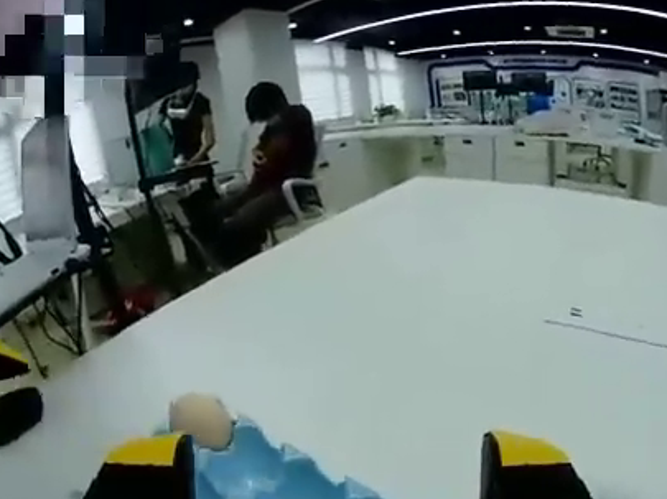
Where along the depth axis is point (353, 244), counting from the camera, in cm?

around 58.5 cm

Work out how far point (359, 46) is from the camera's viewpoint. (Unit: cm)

around 583.8 cm

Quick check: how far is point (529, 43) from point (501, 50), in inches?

around 22.8 in

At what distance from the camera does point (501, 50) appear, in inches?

around 203.5 in

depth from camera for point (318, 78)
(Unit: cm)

around 559.6 cm

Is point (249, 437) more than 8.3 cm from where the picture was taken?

yep

